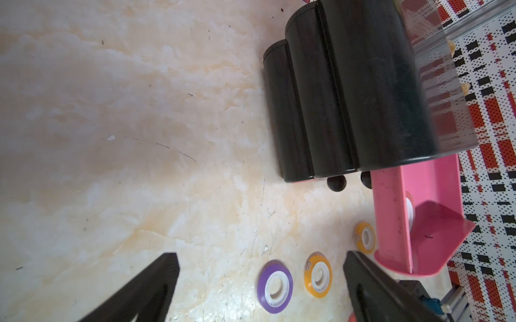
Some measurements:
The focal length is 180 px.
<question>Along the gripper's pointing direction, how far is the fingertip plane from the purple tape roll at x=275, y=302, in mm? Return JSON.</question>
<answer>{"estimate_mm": 70}</answer>
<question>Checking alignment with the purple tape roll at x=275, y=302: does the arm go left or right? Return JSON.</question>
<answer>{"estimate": "right"}</answer>
